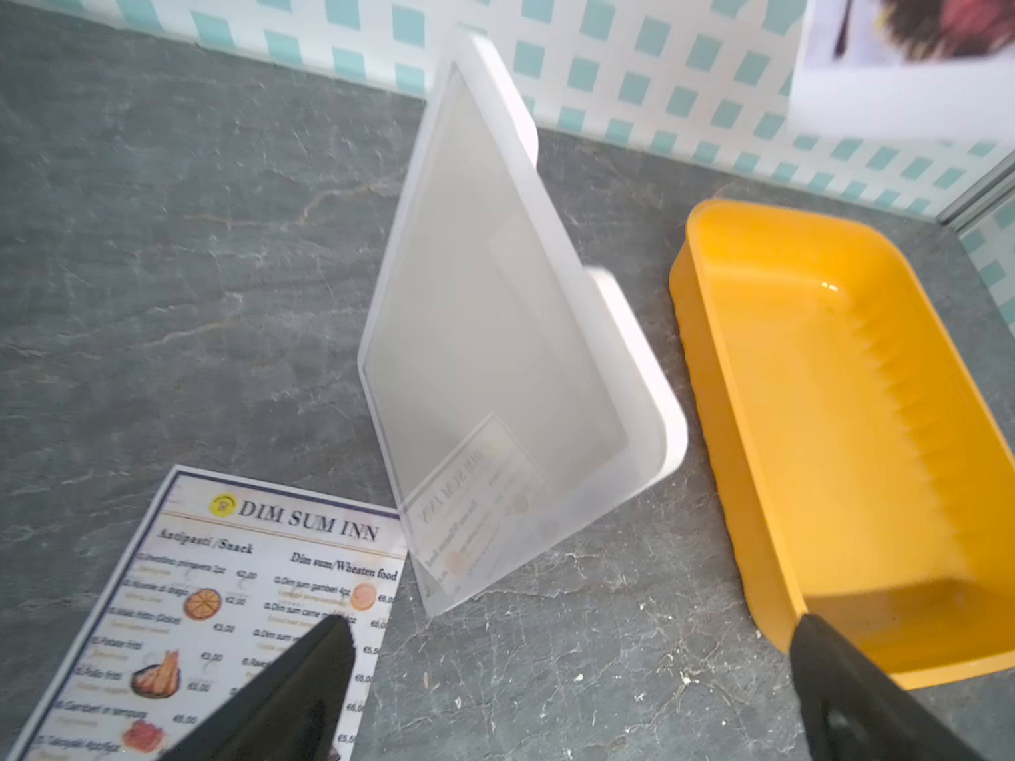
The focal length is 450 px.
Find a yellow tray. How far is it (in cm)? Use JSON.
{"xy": [887, 522], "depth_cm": 38.2}
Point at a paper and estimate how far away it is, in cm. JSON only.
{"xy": [247, 556], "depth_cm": 25.0}
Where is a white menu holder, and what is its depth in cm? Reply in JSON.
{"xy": [527, 414], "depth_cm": 15.2}
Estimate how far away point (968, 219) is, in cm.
66.9
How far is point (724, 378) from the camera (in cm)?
31.6
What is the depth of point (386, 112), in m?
0.433
